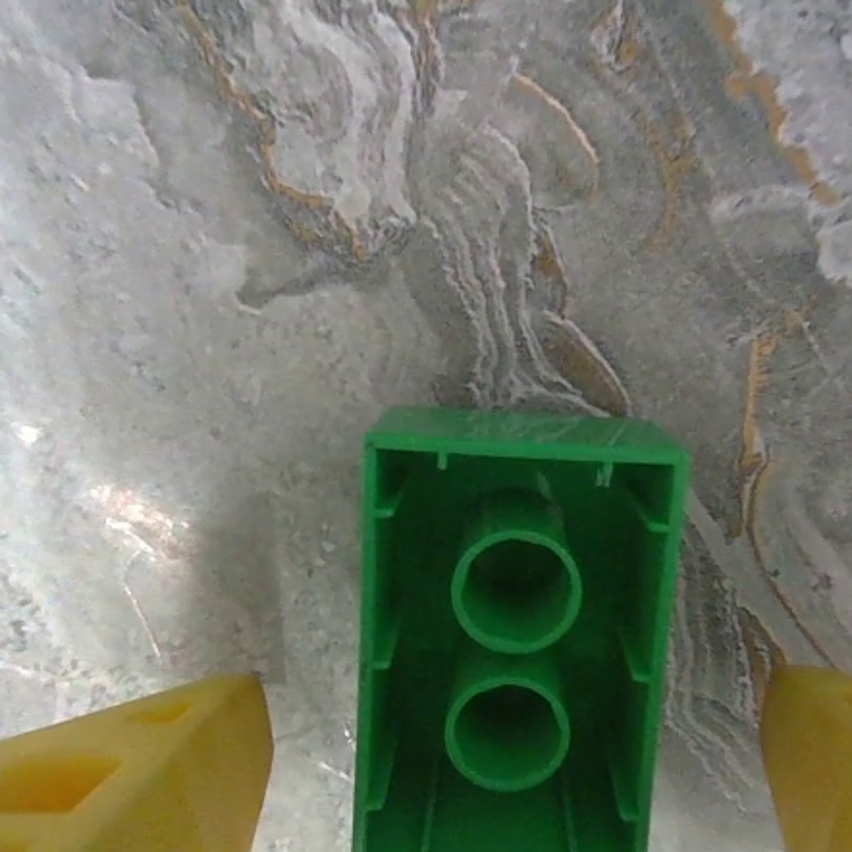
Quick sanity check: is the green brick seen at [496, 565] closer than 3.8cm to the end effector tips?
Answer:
Yes.
